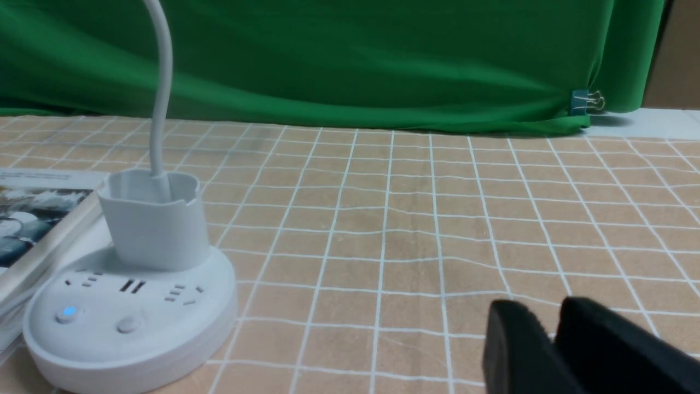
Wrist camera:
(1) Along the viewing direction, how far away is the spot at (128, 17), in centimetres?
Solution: I'd say 62.3cm.
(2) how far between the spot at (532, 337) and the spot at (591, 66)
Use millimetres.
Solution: It comes to 603mm.
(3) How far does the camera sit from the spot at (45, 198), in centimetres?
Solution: 42.8cm or so.
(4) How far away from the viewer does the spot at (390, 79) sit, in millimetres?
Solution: The depth is 632mm.
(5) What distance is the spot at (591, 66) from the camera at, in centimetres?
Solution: Around 60.7cm.
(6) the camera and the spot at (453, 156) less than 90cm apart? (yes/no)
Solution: Yes.
